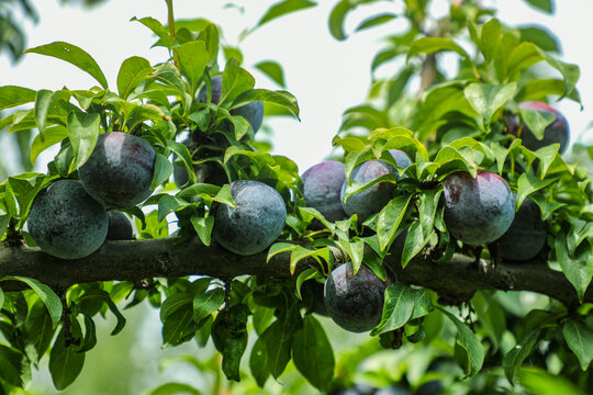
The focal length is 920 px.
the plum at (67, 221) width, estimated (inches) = 2.2
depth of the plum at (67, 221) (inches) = 25.1
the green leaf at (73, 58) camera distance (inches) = 26.0
